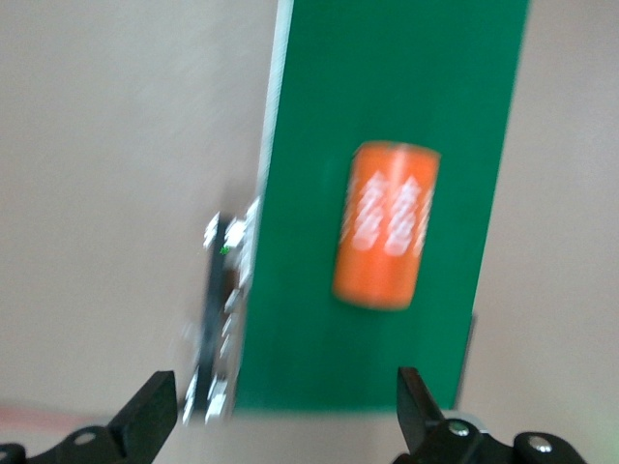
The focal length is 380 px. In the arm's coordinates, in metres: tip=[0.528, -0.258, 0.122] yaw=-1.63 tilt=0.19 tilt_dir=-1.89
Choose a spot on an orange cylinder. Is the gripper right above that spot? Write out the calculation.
Orange cylinder: at (392, 183)
Spot straight below the gripper: (275, 325)
Error right in the image ≈ 0.065 m
Error up in the image ≈ 0.084 m
Image right, in the arm's axes = (cos(yaw), sin(yaw)) = (cos(-1.63), sin(-1.63)) = (-0.059, -0.998)
Image up, in the arm's axes = (-sin(yaw), cos(yaw)) = (0.998, -0.059)
Move = error right × image right + error up × image up = 0.065 × (-0.059, -0.998) + 0.084 × (0.998, -0.059) = (0.080, -0.070) m
Target = tip + move = (0.528, -0.258) + (0.080, -0.070) = (0.608, -0.328) m
Length of the move = √(0.080² + (-0.070)²) = 0.106 m
Lined up (within 0.02 m)? 0.106 ≥ 0.02, so no
